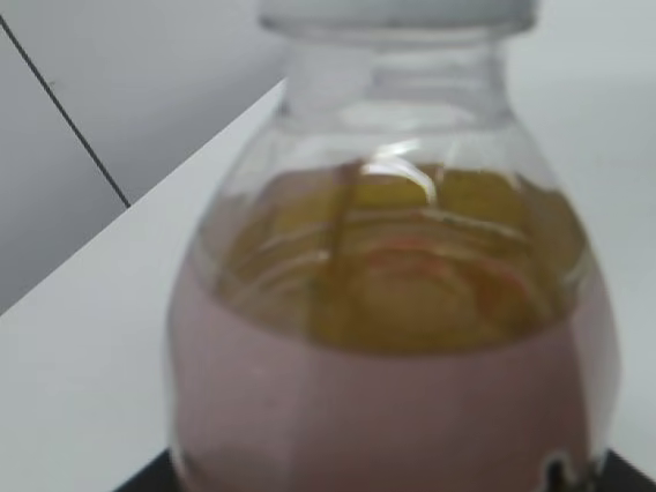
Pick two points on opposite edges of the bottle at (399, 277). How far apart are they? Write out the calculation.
Actual size ≈ 26.9 cm
Endpoints: (179, 277), (602, 277)
Size in pixels = 602 - 179 = 423 px
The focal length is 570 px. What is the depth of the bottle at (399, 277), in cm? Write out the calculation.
Distance from the camera = focal length * actual size / size in pixels = 570 * 26.9 / 423 = 36.2 cm
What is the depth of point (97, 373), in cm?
34.2
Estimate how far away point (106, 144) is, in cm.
52.8
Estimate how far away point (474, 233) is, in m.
0.35
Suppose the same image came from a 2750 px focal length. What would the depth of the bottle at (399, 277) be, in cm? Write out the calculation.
Distance from the camera = focal length * actual size / size in pixels = 2750 * 26.9 / 423 = 174.9 cm
